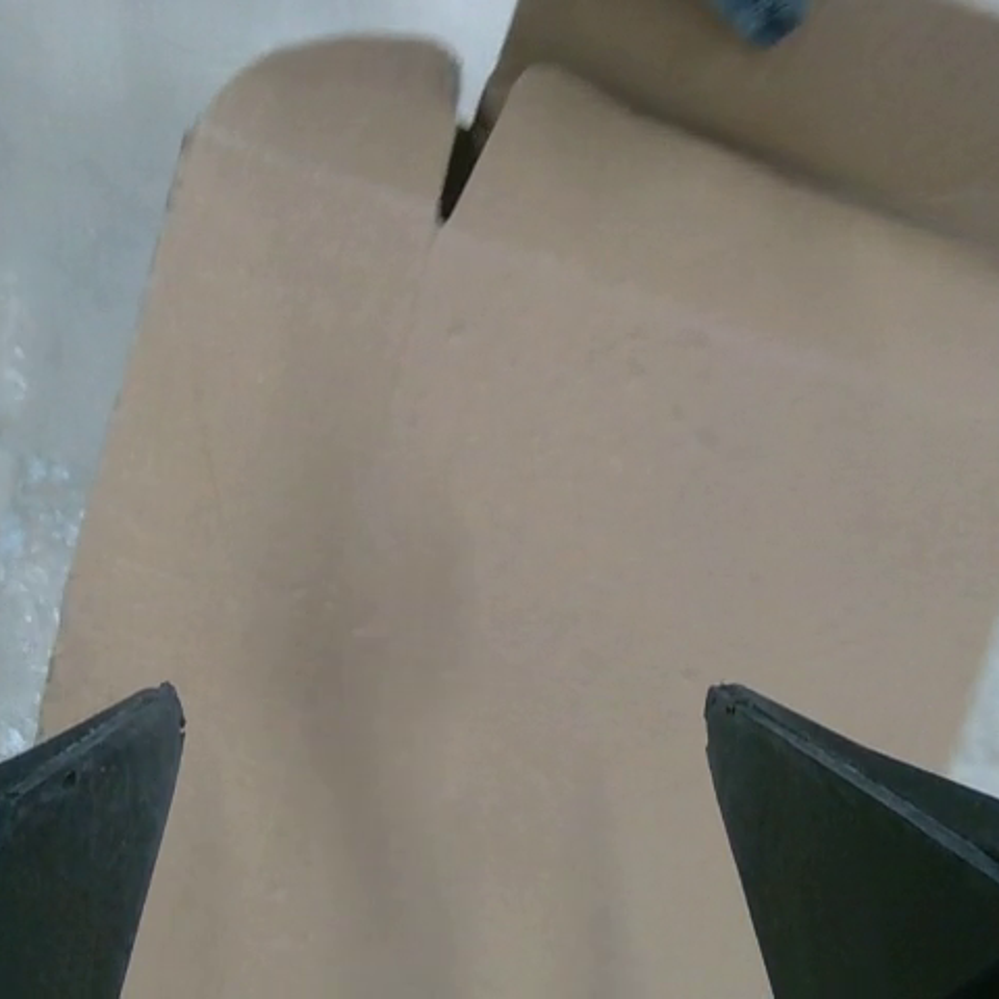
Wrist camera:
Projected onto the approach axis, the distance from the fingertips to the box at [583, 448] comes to three inches.
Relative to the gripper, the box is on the right.
